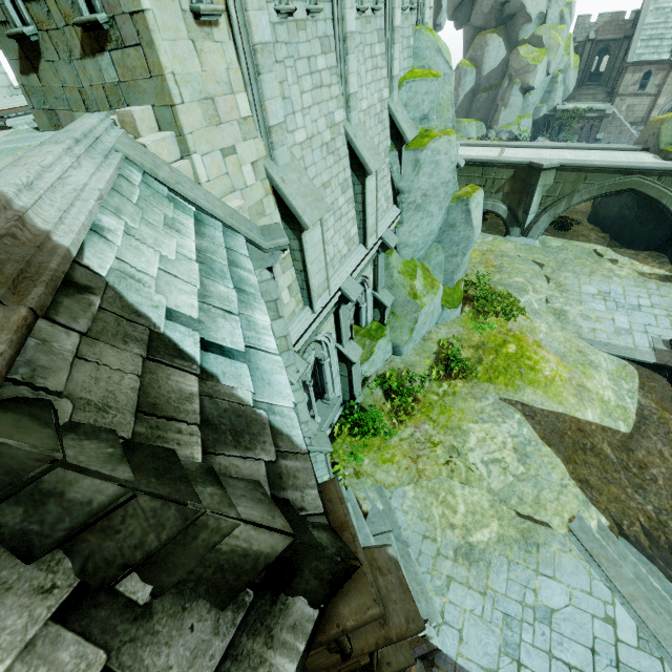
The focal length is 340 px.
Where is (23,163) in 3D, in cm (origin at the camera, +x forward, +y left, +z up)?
(264, 245, 136)

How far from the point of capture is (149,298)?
2.43 meters

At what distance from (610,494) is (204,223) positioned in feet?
46.9

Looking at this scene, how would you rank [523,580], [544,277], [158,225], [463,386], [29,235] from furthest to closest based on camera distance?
[544,277], [463,386], [523,580], [158,225], [29,235]

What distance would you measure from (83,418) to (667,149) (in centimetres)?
2823

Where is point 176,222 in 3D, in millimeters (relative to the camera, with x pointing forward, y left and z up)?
(3840, 1818, 1302)

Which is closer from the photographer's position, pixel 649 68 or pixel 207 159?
pixel 207 159

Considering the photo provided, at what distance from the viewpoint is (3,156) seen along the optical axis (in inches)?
186

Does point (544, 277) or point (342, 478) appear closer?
point (342, 478)

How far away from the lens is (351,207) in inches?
377

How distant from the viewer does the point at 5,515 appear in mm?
1137

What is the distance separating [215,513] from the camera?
1.61 m

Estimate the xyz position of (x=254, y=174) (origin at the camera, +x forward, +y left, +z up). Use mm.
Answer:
(6051, 1465, 2902)

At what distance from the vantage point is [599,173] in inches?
746

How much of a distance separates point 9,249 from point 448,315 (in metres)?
15.4

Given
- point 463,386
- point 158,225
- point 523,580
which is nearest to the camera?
point 158,225

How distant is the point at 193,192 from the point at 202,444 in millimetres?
3875

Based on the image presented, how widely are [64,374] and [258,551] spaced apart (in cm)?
122

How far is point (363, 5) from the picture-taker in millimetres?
8000

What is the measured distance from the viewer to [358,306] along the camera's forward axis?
1316 cm

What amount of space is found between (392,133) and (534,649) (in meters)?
14.9

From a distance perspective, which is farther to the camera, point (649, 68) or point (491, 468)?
point (649, 68)

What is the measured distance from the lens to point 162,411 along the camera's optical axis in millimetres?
1839
